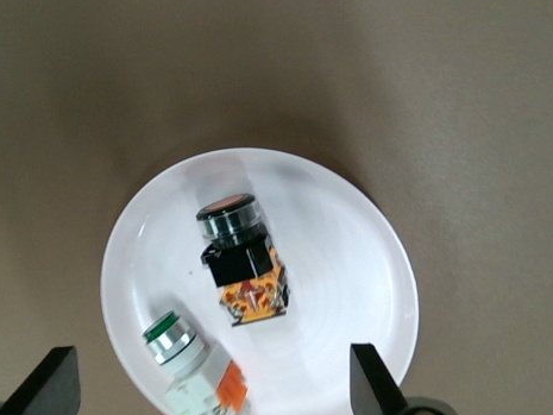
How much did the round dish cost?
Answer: Can't tell from the photo.
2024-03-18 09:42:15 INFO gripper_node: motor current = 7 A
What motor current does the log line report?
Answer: 7 A
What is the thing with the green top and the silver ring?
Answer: It looks like a push-button switch.
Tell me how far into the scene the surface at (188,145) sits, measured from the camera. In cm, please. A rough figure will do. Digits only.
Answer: 27
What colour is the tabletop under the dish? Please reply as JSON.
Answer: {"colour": "brown"}
